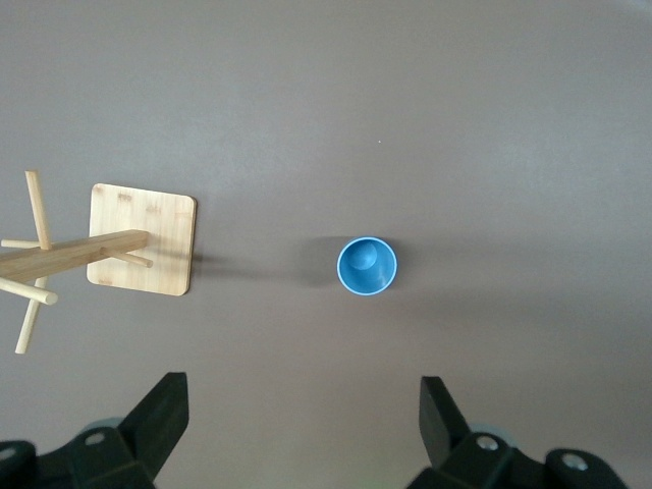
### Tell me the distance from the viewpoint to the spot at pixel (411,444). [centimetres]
About 67.5 centimetres from the camera.

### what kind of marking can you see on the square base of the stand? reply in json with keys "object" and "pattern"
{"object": "square base", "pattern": "wood grain"}

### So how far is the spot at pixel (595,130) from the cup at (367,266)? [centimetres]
Close to 41.1 centimetres.

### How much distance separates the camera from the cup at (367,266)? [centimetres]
Around 62.0 centimetres.

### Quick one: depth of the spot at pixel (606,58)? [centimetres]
The camera is 59.2 centimetres from the spot at pixel (606,58).

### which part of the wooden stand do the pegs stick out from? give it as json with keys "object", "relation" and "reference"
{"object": "pegs", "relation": "sticking out from", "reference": "wooden post"}

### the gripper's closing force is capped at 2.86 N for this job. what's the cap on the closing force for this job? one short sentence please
the closing force is capped at 2.86 N.

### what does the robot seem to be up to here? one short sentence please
it looks like the gripper is getting ready to handle a cup, maybe to hang it on or take it off the wooden rack.

